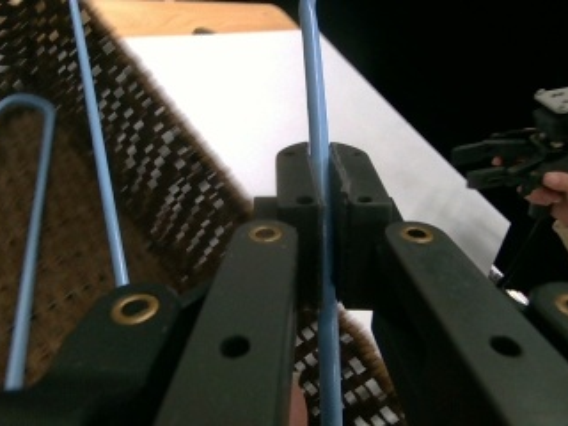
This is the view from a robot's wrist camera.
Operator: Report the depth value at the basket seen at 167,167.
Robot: About 24.7 cm
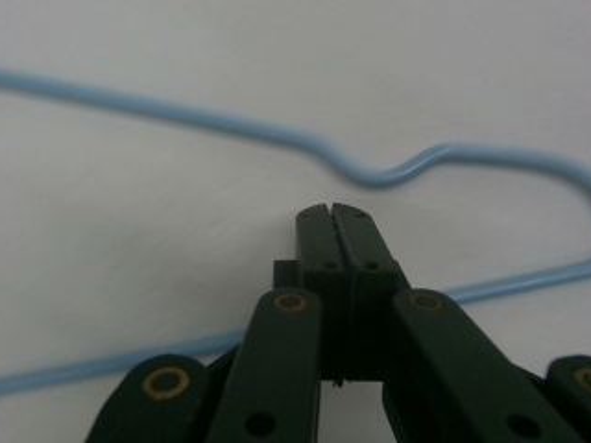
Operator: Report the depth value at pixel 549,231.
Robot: About 13.7 cm
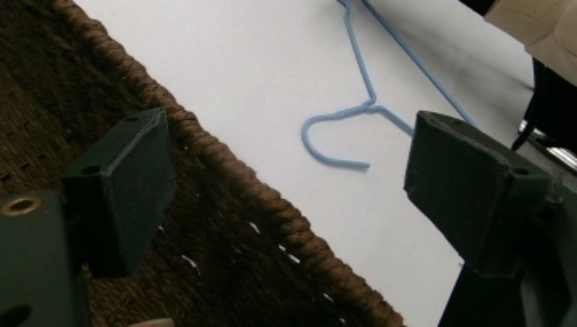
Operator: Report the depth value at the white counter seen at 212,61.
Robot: About 29.8 cm
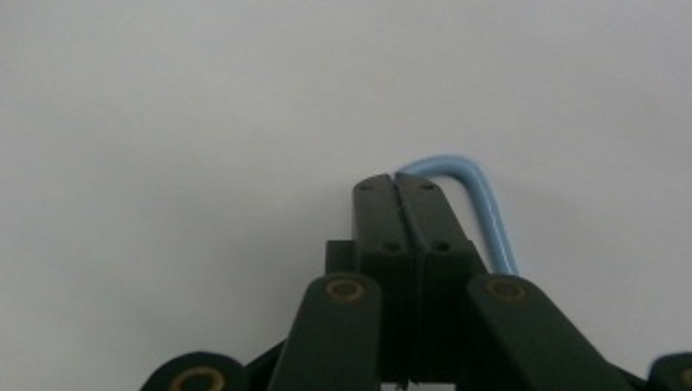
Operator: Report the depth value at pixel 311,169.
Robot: About 11.6 cm
